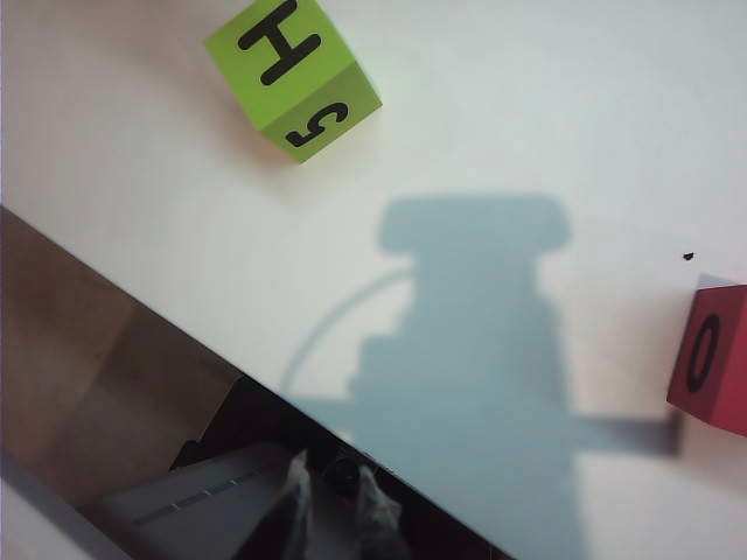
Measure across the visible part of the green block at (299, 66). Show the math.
Actual span ≈ 5.1 cm
Edge pixels: (242, 107), (341, 37)
Span in the image = √((341 - 242)² + (107 - 37)²) = 121 px
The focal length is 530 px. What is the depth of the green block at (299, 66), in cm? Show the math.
Distance = focal length × actual span / span in the image = 530 × 5.1 / 121 = 22.3 cm
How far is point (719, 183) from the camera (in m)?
0.229
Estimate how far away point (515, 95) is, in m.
0.251
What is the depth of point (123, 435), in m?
1.146
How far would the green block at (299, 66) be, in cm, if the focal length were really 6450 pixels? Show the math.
Distance = focal length × actual span / span in the image = 6450 × 5.1 / 121 = 271.9 cm
